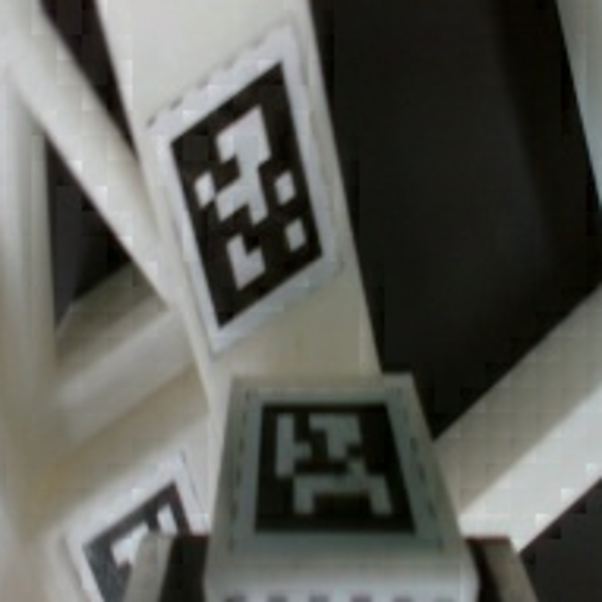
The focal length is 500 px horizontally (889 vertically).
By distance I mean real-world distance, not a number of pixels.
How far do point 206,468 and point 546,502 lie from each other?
132 millimetres

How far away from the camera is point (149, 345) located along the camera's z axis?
0.320 feet

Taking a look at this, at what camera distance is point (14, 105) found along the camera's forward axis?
0.088m

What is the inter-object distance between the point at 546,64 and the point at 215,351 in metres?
0.140

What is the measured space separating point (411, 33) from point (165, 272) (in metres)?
0.108

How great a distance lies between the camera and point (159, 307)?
3.84 inches

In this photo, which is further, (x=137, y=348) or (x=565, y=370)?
(x=565, y=370)

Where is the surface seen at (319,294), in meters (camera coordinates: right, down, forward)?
(0.003, -0.001, 0.089)

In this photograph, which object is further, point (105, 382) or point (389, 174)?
point (389, 174)

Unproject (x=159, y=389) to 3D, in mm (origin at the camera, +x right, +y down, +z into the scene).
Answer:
(-28, 10, 99)

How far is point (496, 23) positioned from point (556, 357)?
0.071 metres

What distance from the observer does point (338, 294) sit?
8.9 centimetres

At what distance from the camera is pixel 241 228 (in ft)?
0.281

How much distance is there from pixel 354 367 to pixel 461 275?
106 mm

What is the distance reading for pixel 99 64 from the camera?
16.9 cm

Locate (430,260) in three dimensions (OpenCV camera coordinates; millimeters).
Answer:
(47, -8, 184)

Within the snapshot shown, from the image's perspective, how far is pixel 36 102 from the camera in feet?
0.290

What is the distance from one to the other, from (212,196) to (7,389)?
4.9 cm

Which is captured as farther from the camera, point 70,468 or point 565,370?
point 565,370

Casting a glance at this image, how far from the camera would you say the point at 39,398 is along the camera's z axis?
9.8 cm

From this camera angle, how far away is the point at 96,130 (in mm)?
91
